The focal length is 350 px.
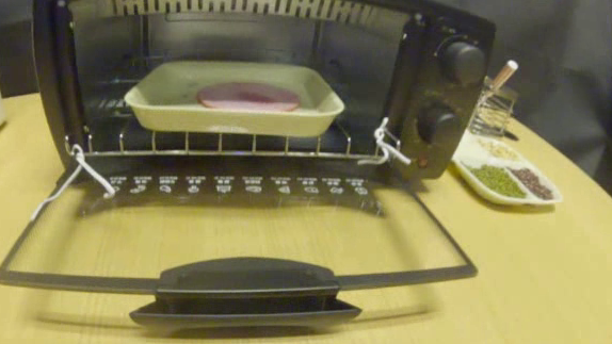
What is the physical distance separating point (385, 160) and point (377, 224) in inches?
2.69

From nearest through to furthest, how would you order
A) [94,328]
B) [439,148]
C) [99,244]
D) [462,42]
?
1. [94,328]
2. [99,244]
3. [462,42]
4. [439,148]

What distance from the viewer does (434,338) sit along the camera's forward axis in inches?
7.34

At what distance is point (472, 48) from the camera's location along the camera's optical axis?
0.772 ft

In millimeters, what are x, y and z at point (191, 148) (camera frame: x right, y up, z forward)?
(-91, 23, 262)

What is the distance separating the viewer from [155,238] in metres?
0.223

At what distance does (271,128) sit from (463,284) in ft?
0.656

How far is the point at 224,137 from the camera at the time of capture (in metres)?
0.267

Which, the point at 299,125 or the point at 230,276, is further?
the point at 299,125

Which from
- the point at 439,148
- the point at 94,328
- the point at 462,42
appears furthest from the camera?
the point at 439,148

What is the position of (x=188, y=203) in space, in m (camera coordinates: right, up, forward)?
(-0.093, -0.028, 0.257)

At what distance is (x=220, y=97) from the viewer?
27.3cm

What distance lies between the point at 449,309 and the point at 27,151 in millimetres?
462

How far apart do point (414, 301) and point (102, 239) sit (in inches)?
9.02

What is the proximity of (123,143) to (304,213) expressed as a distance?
0.166 meters

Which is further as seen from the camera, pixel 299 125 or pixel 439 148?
pixel 439 148

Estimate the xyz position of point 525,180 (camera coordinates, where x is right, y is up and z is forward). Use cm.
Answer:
(29.0, -0.1, 38.3)

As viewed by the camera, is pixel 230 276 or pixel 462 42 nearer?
pixel 230 276

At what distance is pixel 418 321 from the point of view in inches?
7.78

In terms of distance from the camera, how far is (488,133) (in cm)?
48.9

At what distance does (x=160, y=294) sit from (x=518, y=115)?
874mm

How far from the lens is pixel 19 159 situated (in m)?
0.289

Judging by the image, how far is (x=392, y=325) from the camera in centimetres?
19.2
